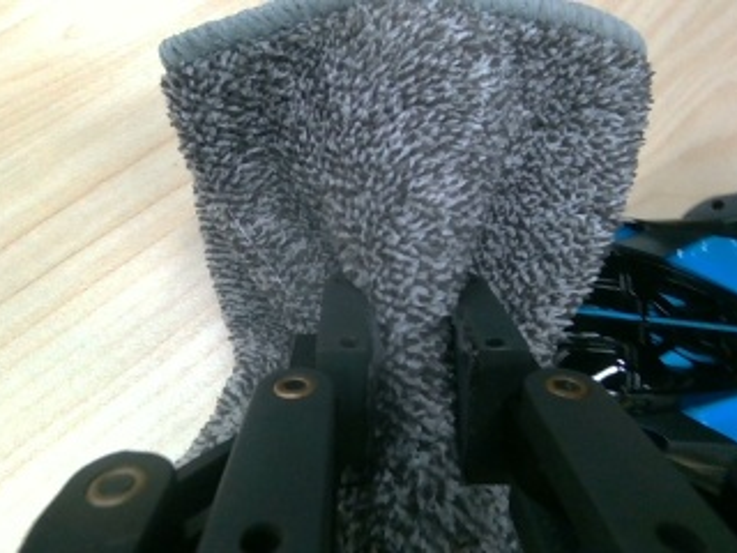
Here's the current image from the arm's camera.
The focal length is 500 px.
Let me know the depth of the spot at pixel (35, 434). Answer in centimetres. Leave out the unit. 12.4
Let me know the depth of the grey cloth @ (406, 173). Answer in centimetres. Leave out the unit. 8.5
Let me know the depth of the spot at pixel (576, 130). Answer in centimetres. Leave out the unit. 9.5
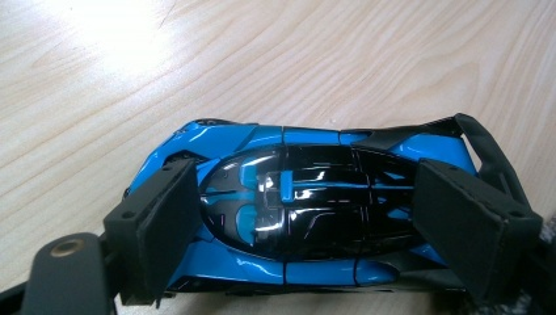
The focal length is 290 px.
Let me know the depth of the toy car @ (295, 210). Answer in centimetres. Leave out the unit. 9.5
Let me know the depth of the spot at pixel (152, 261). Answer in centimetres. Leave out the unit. 6.3
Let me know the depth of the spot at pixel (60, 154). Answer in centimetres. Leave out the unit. 13.3
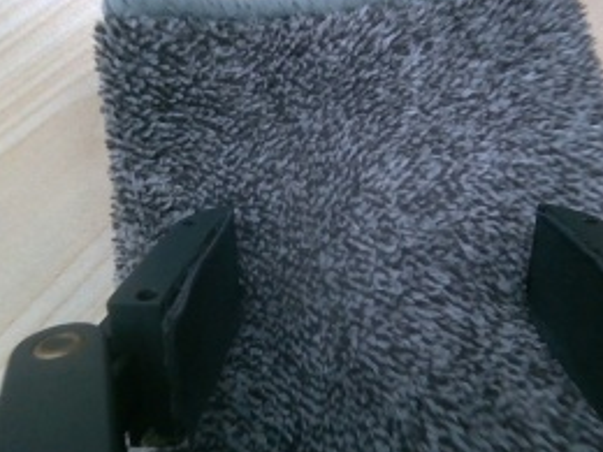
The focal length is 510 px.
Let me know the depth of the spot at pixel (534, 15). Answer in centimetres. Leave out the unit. 12.7
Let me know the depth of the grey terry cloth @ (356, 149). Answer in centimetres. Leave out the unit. 11.3
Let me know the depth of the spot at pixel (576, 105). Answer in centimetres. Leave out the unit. 11.7
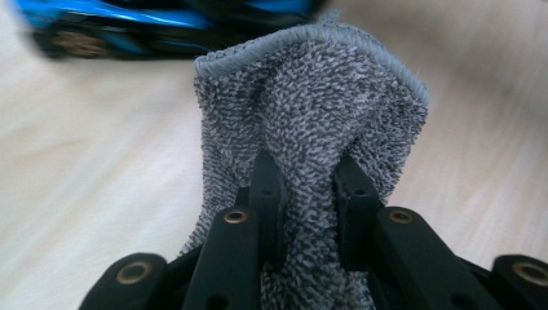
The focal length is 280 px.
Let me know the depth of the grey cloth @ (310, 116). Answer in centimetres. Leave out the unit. 7.6
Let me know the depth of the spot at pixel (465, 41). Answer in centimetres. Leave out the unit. 19.4
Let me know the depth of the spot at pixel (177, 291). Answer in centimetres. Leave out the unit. 6.1
